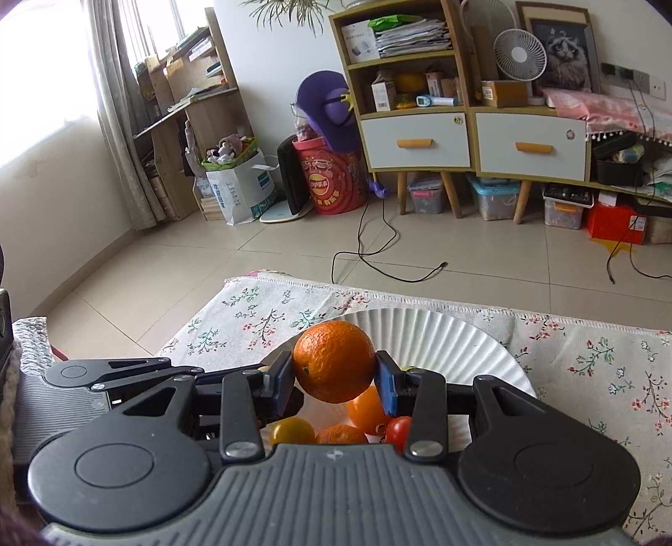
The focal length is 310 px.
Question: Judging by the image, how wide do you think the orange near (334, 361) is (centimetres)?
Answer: approx. 3.3 cm

